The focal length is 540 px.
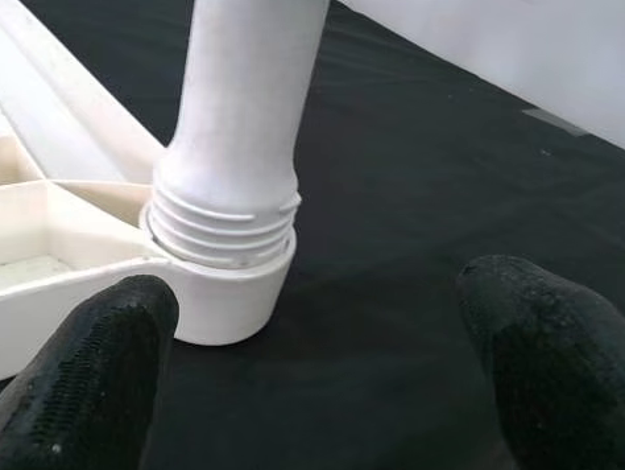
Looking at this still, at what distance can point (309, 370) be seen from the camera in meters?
0.23

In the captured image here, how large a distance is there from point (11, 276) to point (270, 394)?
0.368 ft

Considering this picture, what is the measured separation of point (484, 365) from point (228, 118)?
11.2cm

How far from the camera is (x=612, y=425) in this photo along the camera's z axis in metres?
0.06

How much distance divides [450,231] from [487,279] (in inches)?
10.94

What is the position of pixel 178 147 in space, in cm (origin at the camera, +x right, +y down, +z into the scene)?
(-4.6, -3.0, 18.4)

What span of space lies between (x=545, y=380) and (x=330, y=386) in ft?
0.52

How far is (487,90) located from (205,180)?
57.5cm

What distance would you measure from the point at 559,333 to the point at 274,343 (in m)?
0.17

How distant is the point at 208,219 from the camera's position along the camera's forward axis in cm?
18.2

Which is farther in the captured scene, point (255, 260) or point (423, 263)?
point (423, 263)

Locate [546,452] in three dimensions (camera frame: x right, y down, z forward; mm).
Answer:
(31, 29, 75)

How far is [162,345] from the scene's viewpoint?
9.3cm

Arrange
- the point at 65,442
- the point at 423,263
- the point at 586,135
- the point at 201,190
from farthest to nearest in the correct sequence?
the point at 586,135, the point at 423,263, the point at 201,190, the point at 65,442

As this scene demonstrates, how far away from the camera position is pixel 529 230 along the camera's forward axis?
39.8 centimetres

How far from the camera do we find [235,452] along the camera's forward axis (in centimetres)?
19.1

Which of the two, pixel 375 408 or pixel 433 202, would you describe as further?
pixel 433 202

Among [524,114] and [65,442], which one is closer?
[65,442]

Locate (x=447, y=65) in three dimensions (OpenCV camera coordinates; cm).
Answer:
(17.3, -21.9, 72.1)

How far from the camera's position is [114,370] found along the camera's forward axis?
0.232 ft

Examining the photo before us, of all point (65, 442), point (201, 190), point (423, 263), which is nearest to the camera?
point (65, 442)

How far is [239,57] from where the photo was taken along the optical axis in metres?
0.16

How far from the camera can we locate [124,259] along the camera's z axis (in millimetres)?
200
